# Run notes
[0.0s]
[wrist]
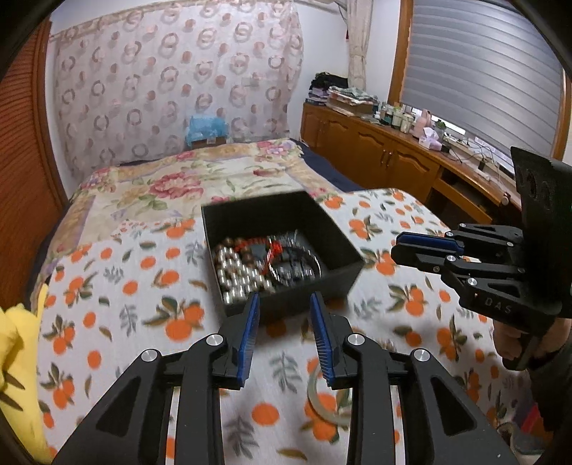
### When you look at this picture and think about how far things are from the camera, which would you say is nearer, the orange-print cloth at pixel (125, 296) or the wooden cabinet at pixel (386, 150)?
It looks like the orange-print cloth is nearer.

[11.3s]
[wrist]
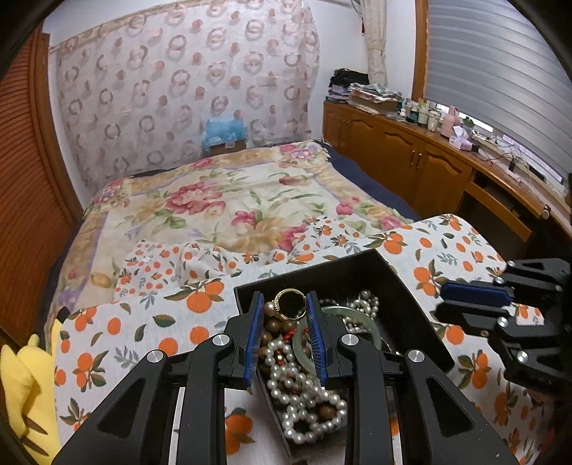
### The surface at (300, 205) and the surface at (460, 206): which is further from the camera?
That would be the surface at (460, 206).

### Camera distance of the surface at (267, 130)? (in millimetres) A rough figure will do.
1781 mm or so.

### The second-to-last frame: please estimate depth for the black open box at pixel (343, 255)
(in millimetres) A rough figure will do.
Roughly 215 mm.

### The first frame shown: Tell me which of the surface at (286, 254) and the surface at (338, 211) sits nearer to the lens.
the surface at (286, 254)

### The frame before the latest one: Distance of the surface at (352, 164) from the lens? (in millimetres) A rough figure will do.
Roughly 1632 mm from the viewpoint.

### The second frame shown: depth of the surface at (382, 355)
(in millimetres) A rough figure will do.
Approximately 71 mm.

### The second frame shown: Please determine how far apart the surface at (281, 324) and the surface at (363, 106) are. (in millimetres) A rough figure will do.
About 1793 mm, straight-line.

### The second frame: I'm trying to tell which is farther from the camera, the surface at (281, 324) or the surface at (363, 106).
The more distant is the surface at (363, 106).

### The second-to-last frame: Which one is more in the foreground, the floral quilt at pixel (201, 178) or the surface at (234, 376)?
I'd say the surface at (234, 376).

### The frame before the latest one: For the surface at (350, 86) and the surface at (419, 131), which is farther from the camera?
Farther: the surface at (350, 86)

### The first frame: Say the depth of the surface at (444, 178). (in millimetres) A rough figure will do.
It's about 1009 mm away.

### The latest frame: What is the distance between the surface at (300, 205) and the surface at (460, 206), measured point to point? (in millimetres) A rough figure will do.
approx 975 mm

